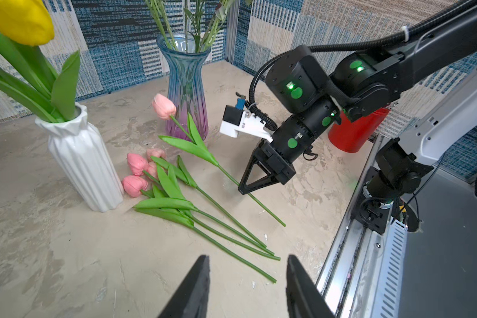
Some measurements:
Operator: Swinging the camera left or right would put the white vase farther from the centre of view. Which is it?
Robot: right
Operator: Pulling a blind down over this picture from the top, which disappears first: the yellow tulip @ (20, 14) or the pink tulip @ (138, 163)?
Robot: the yellow tulip
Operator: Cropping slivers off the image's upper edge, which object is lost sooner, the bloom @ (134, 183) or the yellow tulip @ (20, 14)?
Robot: the yellow tulip
